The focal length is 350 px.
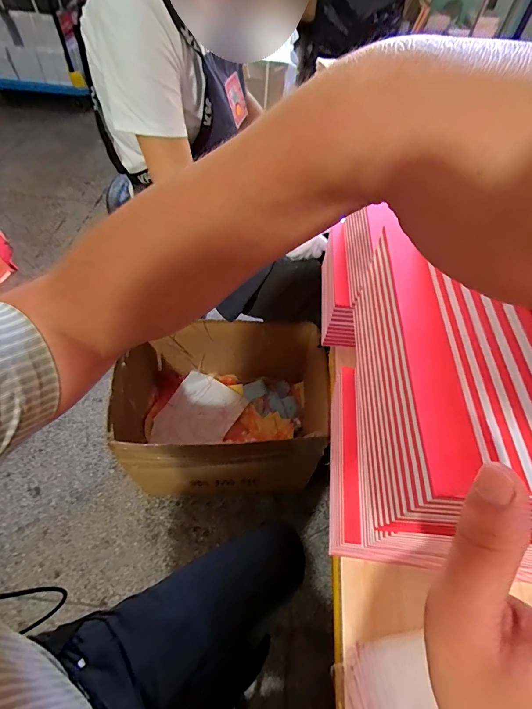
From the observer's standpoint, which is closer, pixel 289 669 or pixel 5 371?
pixel 5 371

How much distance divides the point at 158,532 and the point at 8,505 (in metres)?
0.489

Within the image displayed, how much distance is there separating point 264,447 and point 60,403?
69.5 cm

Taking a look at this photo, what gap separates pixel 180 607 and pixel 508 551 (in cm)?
55.9

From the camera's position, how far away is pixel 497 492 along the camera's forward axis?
0.425ft

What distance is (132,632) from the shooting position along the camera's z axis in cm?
49.8

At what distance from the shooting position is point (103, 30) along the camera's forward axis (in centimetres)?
51.1

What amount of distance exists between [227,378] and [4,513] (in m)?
0.818

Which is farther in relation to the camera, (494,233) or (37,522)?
(37,522)

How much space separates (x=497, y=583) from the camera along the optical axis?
127 mm

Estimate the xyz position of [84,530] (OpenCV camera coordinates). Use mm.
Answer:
(-569, 552, 1106)

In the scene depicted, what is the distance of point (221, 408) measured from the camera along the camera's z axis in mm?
1233

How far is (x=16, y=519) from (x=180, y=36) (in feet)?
4.354

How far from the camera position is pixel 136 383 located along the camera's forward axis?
1.054 meters

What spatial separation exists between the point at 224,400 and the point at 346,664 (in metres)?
0.916

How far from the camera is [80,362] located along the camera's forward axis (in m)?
0.236

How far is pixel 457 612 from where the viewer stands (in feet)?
0.429

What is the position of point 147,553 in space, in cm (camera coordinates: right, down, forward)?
(-36.5, 61.3, 108.3)

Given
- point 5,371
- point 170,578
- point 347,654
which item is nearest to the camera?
point 5,371

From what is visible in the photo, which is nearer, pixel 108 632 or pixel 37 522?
pixel 108 632

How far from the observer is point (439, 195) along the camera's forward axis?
0.348 feet

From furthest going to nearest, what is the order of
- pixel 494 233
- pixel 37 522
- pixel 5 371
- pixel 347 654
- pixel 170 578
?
1. pixel 37 522
2. pixel 170 578
3. pixel 347 654
4. pixel 5 371
5. pixel 494 233

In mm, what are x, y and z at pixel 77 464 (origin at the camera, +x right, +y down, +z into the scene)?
(-644, 377, 1204)
